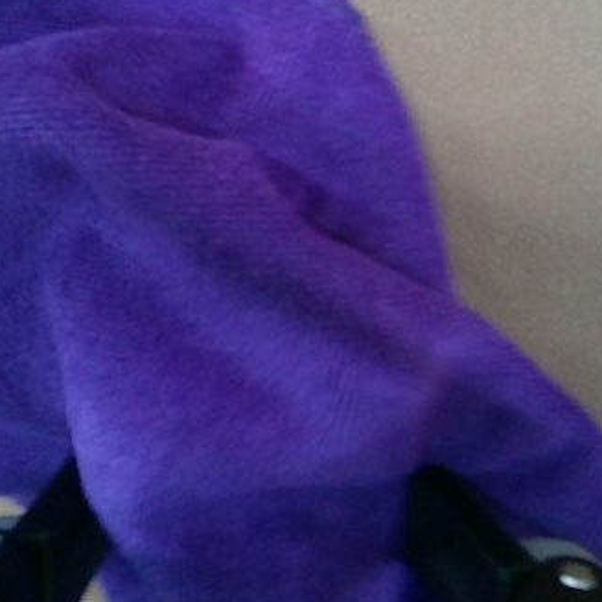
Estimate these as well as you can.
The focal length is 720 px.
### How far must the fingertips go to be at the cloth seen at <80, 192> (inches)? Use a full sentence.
The gap from the gripper tips to the cloth seen at <80, 192> is around 3.6 inches.

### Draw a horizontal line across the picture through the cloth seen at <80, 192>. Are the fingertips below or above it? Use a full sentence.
In the picture, the fingertips are below the cloth seen at <80, 192>.

